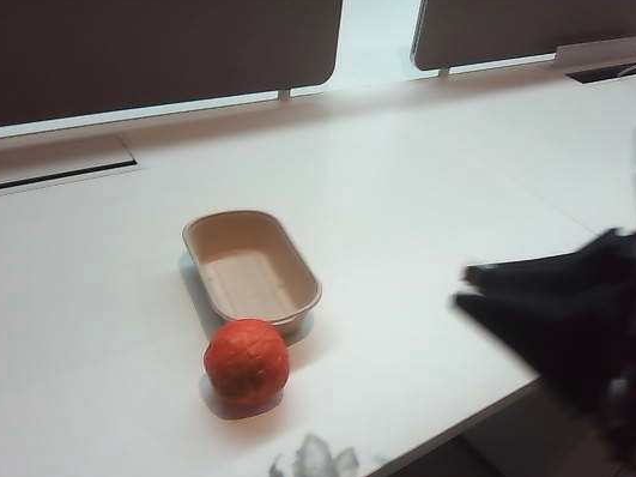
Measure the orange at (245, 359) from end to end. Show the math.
True size ≈ 7.5 cm
Edge pixels: (228, 323), (266, 400)
Apparent size = √((266 - 228)² + (400 - 323)²) = 86 px
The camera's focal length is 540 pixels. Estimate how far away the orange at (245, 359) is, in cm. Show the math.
Depth = focal length × true size / apparent size = 540 × 7.5 / 86 = 47.1 cm
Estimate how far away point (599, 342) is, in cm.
26.1
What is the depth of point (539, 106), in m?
1.140
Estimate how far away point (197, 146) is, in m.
0.839
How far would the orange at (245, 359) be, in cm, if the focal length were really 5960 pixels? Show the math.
Depth = focal length × true size / apparent size = 5960 × 7.5 / 86 = 519.8 cm
